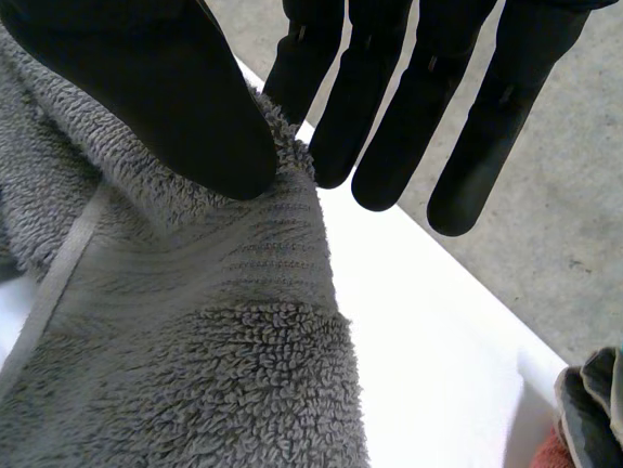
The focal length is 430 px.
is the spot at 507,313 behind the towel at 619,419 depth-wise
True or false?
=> true
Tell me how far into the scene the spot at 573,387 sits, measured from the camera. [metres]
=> 0.316 metres
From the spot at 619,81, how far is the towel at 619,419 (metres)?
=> 0.426 metres
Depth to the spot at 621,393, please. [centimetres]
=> 27.0 centimetres
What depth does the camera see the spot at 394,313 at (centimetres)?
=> 36.6 centimetres
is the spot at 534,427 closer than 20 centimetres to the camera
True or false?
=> false
